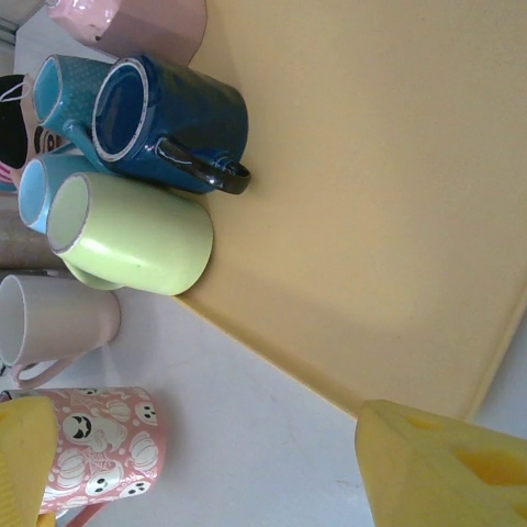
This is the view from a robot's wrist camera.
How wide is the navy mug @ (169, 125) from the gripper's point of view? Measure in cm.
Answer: Probably around 8.0 centimetres.
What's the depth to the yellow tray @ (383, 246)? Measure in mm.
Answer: It's roughly 241 millimetres from the lens.
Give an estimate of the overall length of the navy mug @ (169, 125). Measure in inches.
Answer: It's 4.4 inches long.
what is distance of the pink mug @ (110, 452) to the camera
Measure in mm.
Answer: It's roughly 300 millimetres from the lens.
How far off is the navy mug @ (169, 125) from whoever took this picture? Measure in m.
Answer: 0.279 metres, roughly.
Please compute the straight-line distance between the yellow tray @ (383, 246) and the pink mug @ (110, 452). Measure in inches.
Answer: About 8.9 inches, straight-line.
